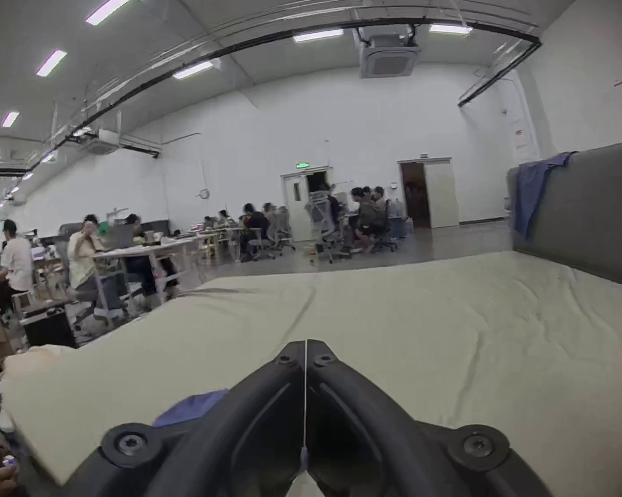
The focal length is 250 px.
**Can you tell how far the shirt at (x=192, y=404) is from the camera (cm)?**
40.3 cm

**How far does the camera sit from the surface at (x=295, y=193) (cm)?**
728.3 cm

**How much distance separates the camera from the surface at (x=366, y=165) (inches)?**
270.0 in

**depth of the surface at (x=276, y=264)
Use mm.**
4607 mm

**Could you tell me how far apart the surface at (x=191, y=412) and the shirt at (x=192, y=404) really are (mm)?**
25 mm

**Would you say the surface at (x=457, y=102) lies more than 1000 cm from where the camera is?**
nope

